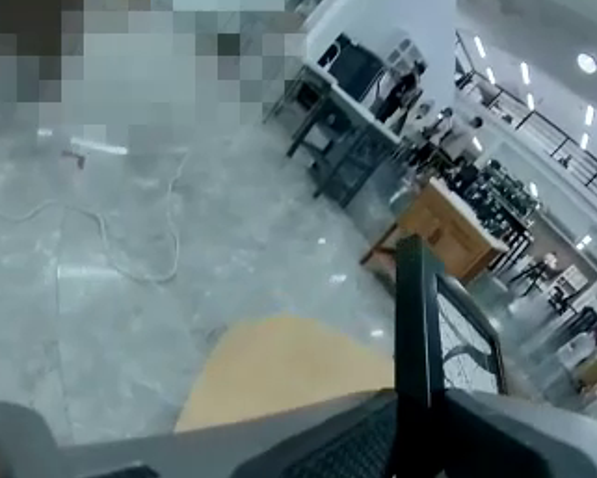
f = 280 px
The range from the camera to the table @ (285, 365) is 0.5m.
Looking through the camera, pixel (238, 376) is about 0.4m away.
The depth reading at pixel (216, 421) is 0.4m.
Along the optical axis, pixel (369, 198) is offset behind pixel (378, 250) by 0.5m.
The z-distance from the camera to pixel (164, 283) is 1.1m.
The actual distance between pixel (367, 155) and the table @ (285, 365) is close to 2.2m.
